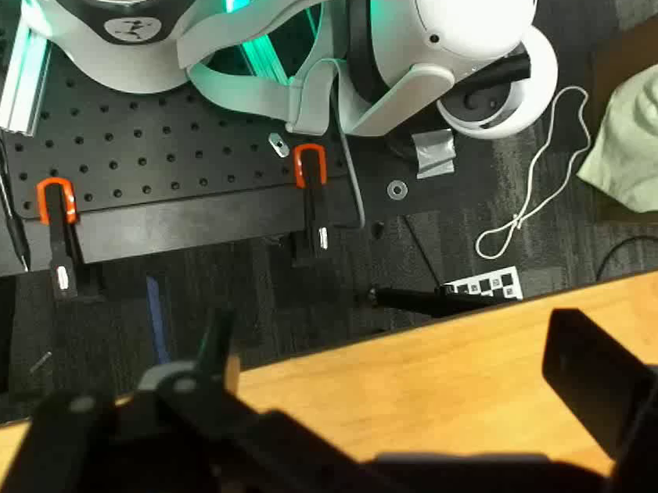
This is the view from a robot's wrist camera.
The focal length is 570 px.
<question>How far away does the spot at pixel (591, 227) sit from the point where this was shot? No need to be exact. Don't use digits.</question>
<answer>One hundred sixty centimetres</answer>
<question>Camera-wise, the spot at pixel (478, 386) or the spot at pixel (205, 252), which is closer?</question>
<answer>The spot at pixel (478, 386)</answer>
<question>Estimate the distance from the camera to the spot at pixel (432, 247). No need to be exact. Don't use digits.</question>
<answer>One hundred fifty centimetres</answer>
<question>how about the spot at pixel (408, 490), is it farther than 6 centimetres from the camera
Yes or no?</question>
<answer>Yes</answer>
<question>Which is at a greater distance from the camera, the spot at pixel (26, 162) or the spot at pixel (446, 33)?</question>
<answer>The spot at pixel (26, 162)</answer>
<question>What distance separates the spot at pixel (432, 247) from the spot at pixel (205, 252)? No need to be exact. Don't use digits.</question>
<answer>Fifty-eight centimetres</answer>
